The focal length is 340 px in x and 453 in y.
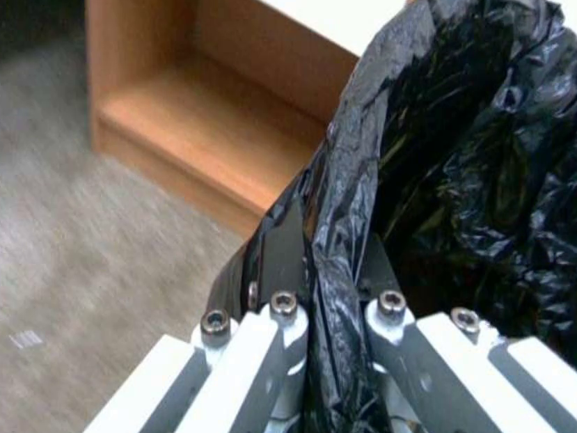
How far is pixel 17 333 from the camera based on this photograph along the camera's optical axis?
0.350 metres

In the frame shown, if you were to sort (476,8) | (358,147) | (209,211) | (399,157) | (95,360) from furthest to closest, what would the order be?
1. (209,211)
2. (95,360)
3. (399,157)
4. (476,8)
5. (358,147)

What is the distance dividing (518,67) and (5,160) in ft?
1.986

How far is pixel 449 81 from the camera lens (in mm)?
159

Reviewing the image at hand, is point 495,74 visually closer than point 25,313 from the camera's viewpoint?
Yes

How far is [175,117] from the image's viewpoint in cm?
55.8

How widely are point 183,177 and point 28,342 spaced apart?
252 millimetres

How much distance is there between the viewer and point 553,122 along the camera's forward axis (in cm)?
17.4

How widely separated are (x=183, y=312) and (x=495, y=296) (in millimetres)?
350

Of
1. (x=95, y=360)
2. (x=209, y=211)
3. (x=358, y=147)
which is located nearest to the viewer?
(x=358, y=147)

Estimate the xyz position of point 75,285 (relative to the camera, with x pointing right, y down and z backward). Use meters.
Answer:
(-0.257, 0.062, -0.402)

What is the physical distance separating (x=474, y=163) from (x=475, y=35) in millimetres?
56

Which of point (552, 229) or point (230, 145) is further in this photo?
point (230, 145)

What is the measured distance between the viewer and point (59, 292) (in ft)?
1.282

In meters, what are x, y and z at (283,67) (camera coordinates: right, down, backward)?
(-0.011, -0.230, -0.708)

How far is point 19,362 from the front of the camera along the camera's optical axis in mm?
335

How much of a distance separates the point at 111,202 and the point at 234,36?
1.223 feet

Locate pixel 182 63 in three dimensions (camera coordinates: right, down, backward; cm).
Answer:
(-21.0, -22.5, -67.0)

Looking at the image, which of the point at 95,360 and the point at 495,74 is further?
the point at 95,360

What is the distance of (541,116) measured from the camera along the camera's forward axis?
6.84 inches

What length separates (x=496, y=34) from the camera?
0.157 metres

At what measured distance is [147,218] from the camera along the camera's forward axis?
498 mm

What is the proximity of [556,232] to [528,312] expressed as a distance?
37 millimetres
